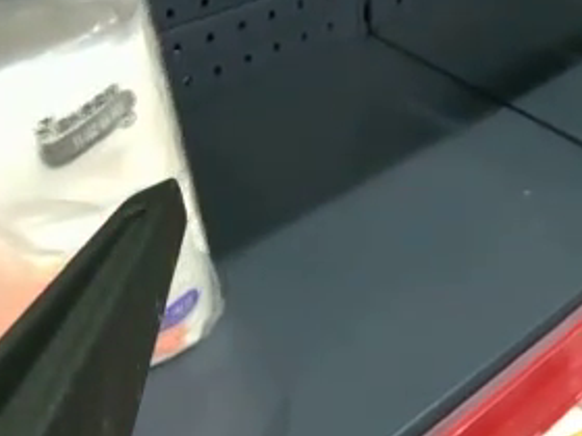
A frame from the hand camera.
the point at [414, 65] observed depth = 50.4 centimeters
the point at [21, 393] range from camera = 8.4 centimeters
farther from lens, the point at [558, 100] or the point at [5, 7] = the point at [558, 100]
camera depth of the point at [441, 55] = 50.9 centimeters
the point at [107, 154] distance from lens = 25.4 centimeters
